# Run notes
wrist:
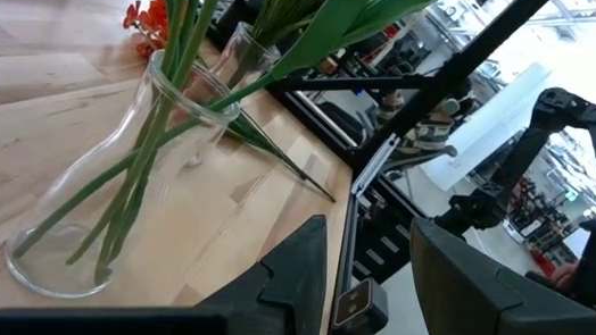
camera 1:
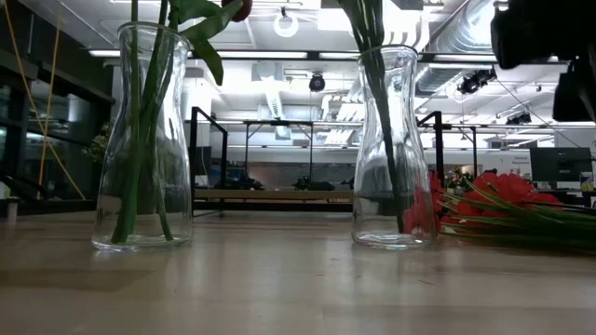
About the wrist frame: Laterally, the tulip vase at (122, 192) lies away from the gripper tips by 122 millimetres to the left.
